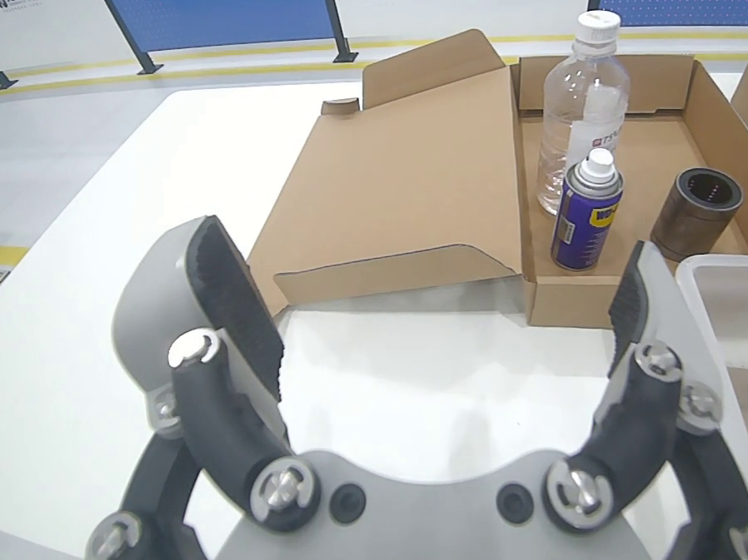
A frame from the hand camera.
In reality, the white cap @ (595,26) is 2.9 cm wide.
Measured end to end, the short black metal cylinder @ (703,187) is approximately 8.2 cm.
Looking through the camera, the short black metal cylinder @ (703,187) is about 33.0 cm away.
